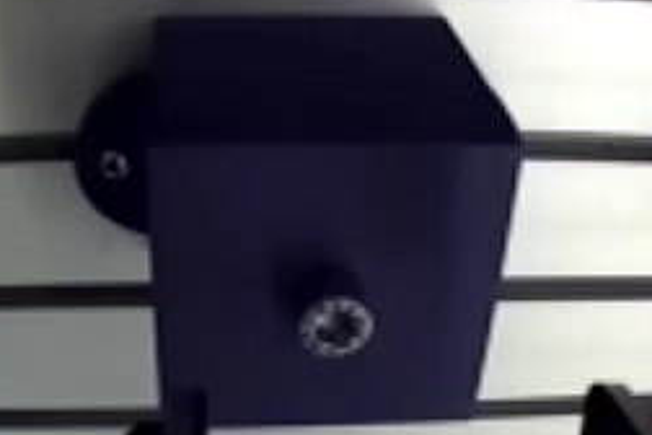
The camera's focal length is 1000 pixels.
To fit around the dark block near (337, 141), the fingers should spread 0.073 m.
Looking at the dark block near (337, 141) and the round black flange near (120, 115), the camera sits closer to the dark block.
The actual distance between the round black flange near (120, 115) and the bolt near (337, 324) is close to 0.083 m.
